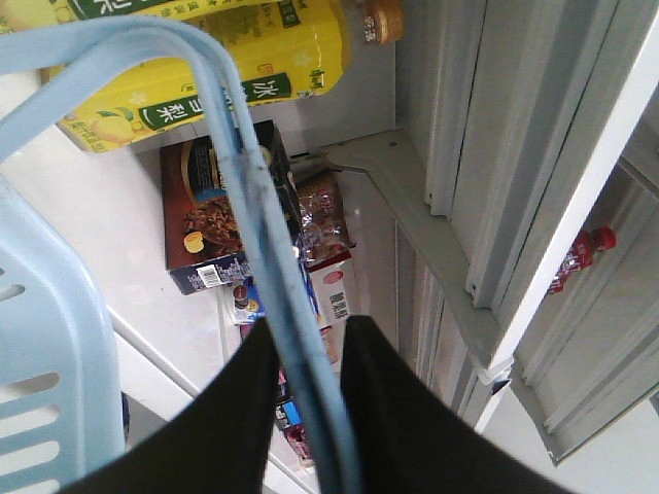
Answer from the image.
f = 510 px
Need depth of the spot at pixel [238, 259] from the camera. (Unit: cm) 44.9 centimetres
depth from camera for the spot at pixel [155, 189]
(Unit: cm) 46.3 centimetres
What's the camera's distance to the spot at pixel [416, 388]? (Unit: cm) 8.5 centimetres
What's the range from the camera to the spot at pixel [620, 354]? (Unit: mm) 793 millimetres
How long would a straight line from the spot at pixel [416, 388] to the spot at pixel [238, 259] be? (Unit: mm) 374 millimetres
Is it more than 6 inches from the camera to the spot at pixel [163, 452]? no
